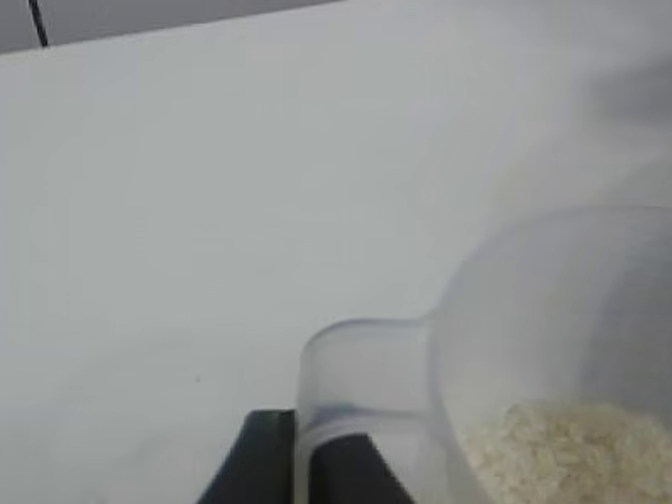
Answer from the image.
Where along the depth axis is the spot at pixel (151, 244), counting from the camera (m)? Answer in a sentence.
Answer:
The spot at pixel (151, 244) has a depth from the camera of 0.277 m.
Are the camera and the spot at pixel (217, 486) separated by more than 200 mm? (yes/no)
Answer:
No
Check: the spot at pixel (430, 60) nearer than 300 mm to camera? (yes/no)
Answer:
No
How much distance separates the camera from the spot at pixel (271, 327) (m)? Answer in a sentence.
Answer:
The spot at pixel (271, 327) sits 0.249 m from the camera.
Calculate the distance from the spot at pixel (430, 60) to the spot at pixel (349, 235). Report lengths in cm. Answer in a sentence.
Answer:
The distance separating the spot at pixel (430, 60) and the spot at pixel (349, 235) is roughly 11.4 cm.
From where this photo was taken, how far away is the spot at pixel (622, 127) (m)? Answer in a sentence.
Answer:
The spot at pixel (622, 127) is at a depth of 0.320 m.
